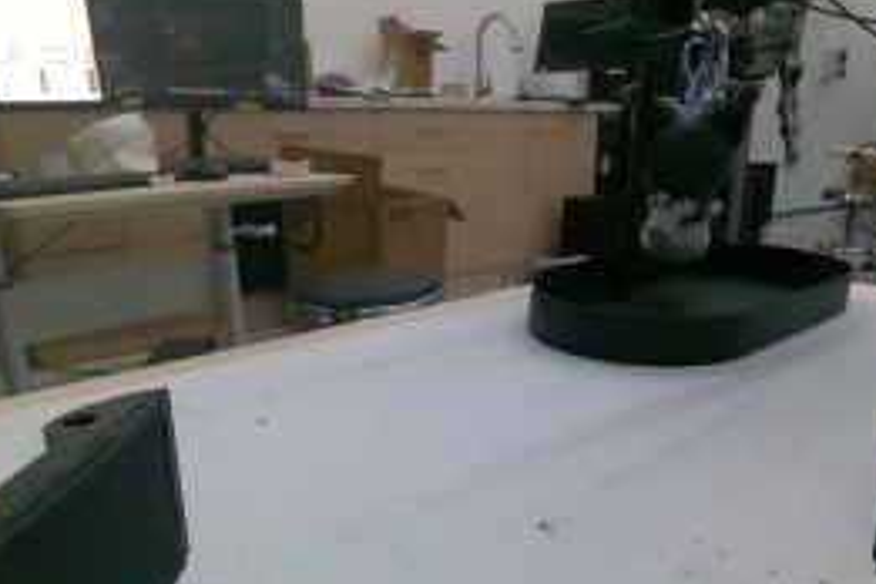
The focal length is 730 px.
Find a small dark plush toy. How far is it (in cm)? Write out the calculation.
Location: (699, 132)
Opposite edges: (656, 256), (706, 107)
Size in pixels = √((706 − 656)² + (256 − 107)²) = 157 px
Physical size ≈ 11.4 cm
Depth = focal length × physical size ÷ size in pixels = 730 × 11.4 ÷ 157 = 53.0 cm
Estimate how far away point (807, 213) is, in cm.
440.0
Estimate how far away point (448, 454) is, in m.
0.313
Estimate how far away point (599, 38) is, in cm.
45.6
